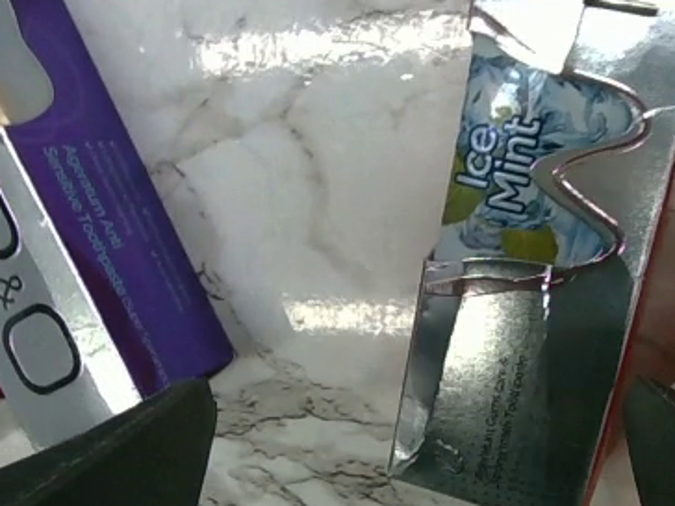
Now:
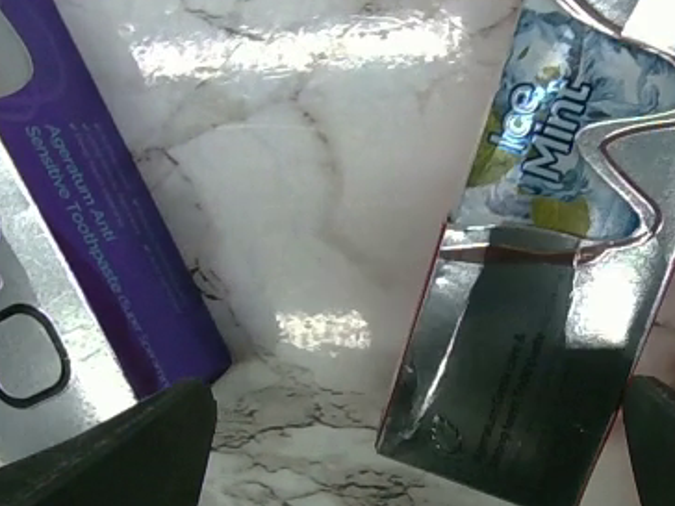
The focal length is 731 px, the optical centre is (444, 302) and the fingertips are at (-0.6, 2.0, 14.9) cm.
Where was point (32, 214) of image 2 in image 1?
[47, 225]
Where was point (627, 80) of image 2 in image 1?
[574, 111]
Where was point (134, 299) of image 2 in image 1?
[138, 300]
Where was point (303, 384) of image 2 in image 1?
[296, 379]
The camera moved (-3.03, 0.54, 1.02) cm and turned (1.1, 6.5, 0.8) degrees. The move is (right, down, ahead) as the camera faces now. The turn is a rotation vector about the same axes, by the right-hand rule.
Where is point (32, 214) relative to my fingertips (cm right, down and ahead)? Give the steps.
Match in image 1: (47, 225)
Lens distortion: small
Corrected for the turn = (47, 225) rotated by (-1.1, -6.5, -0.8) degrees = (-68, 241)
Parallax in x = -68 - 32 = -100 px
Pixels from centre = -68 - 444 = -512 px
Depth = (focal length * move right - pixels from centre * move ahead) / parallax = (731 * (-3.03) - (-512) * 1.02) / (-100) = (-2214.93 - (-522.24)) / (-100) = -1692.69 / (-100) = 16.9 cm
Right of the camera = (x - centre x) * depth / focal length = (32 - 444) * 16.9 / 731 = -9.5 cm
Down from the camera = (y - centre y) * depth / focal length = (214 - 302) * 16.9 / 731 = -2.0 cm
From the fingertips = (right, down, depth) - fingertips = (-9.5, -2.0, 16.9) - (-0.6, 2.0, 14.9) = (-8.9, -4.0, 2.0) cm
Would closing now pinch that exact spot? no
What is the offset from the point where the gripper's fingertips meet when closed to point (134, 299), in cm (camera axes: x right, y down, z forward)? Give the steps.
Match in image 1: (138, 300)
Lens distortion: small
Corrected for the turn = (138, 300) rotated by (-1.1, -6.5, -0.8) degrees = (35, 319)
Parallax in x = 35 - 134 = -99 px
Pixels from centre = 35 - 444 = -409 px
Depth = (focal length * move right - pixels from centre * move ahead) / parallax = (731 * (-3.03) - (-409) * 1.02) / (-99) = (-2214.93 - (-417.18)) / (-99) = -1797.75 / (-99) = 18.2 cm
Right of the camera = (x - centre x) * depth / focal length = (134 - 444) * 18.2 / 731 = -7.7 cm
Down from the camera = (y - centre y) * depth / focal length = (299 - 302) * 18.2 / 731 = -0.1 cm
From the fingertips = (right, down, depth) - fingertips = (-7.7, -0.1, 18.2) - (-0.6, 2.0, 14.9) = (-7.1, -2.1, 3.3) cm
Would closing now pinch that exact spot? no
